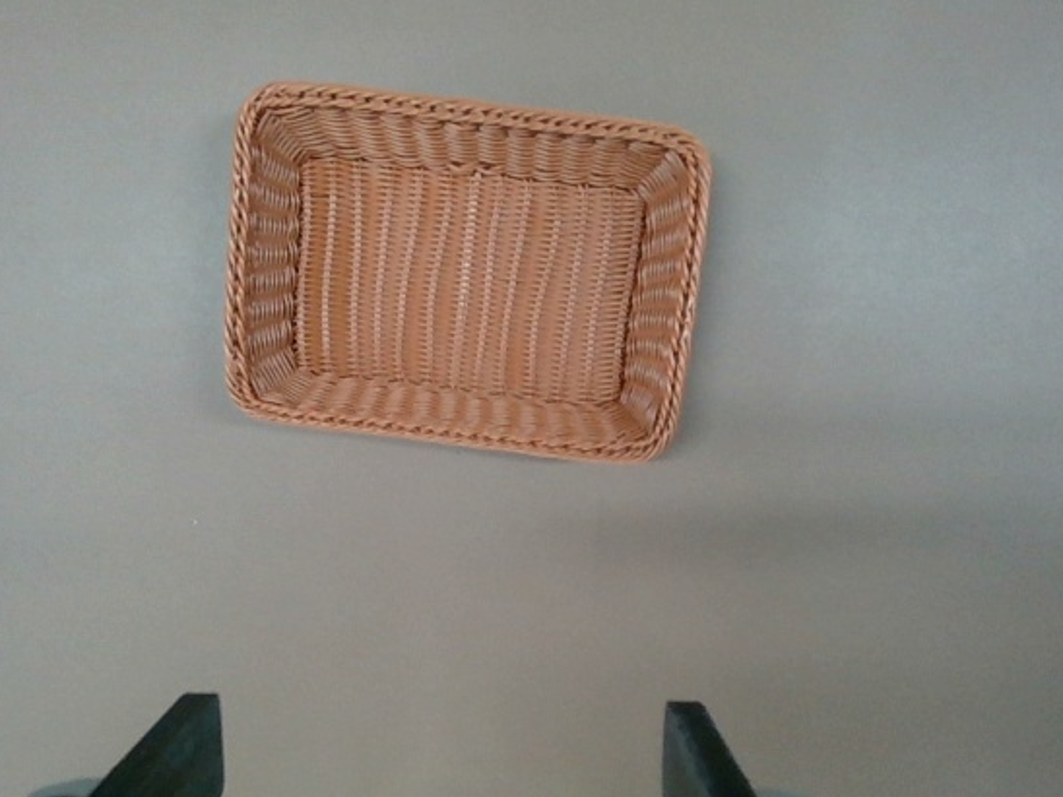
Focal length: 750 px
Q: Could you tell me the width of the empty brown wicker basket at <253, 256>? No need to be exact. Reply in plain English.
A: To fit around the empty brown wicker basket at <253, 256>, the fingers should spread 25 centimeters.
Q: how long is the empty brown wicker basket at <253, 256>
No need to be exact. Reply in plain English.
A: Measured end to end, the empty brown wicker basket at <253, 256> is approximately 34 centimeters.
